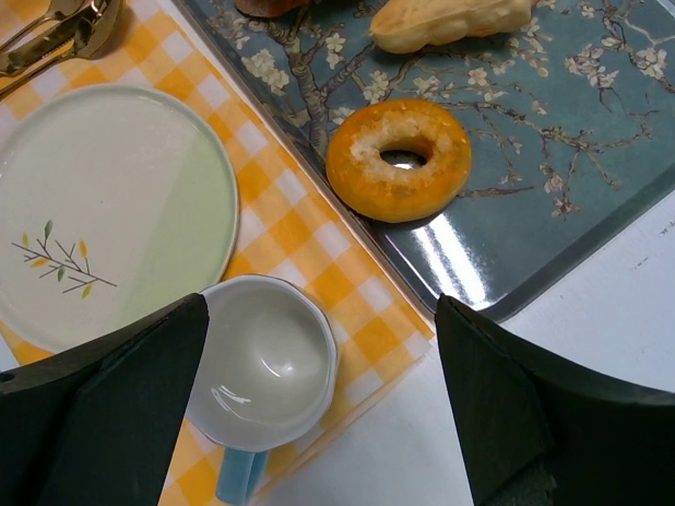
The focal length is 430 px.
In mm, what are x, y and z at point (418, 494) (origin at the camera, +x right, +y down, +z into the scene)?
(56, 166, 291)

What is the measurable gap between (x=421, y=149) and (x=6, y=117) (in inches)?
13.32

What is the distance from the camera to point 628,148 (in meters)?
0.309

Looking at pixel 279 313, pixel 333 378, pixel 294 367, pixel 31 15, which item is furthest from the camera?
pixel 31 15

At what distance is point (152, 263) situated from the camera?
12.52 inches

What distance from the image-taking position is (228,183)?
0.322 m

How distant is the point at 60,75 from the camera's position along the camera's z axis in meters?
0.352

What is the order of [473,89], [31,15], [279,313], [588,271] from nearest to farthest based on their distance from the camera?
[279,313] < [588,271] < [473,89] < [31,15]

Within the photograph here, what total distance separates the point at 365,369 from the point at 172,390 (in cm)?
19.1

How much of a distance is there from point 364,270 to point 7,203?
0.935ft

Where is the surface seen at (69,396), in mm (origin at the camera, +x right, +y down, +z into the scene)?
(-47, 25, 73)

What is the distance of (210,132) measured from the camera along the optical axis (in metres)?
0.325

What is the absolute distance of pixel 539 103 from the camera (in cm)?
31.8

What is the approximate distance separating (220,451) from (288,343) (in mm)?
92

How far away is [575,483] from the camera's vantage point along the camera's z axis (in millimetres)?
65

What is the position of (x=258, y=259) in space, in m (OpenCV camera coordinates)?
(-0.059, 0.005, 0.318)

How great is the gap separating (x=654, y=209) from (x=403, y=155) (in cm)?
18.5

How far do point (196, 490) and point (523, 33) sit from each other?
0.408 meters

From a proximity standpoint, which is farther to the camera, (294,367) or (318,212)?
(318,212)

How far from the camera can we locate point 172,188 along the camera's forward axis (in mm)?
326

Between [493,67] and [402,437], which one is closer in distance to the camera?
[402,437]

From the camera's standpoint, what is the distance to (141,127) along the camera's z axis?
1.102 ft

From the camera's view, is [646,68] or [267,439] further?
[646,68]
